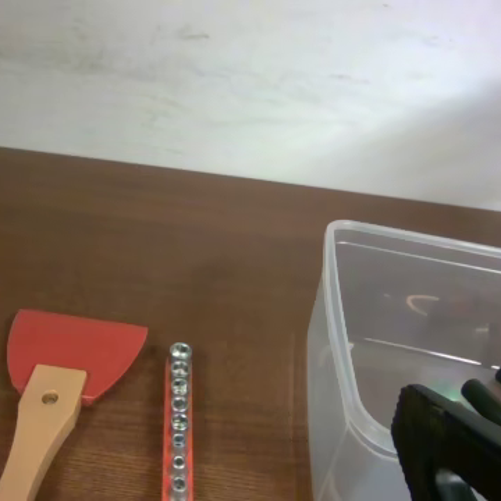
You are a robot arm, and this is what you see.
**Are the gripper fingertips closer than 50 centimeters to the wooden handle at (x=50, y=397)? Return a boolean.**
True

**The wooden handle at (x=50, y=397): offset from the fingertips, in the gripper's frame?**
Left: 8.0 centimeters, down: 12.9 centimeters, forward: 13.7 centimeters

